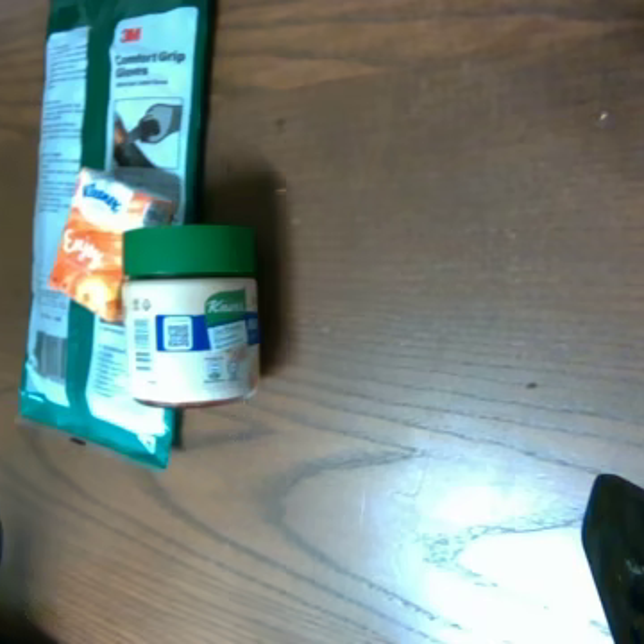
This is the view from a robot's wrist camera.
Is a rightward sweep from the image centre the one that risks meeting the jar?
no
If the hand sits mid-frame, which side of it, left or right, has less room to spare because of the jar?
left
If the image were rotated 180 degrees, which side would the package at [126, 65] be on, left or right?
right
If this photo were rotated 180 degrees, would the package end up left of centre?
no
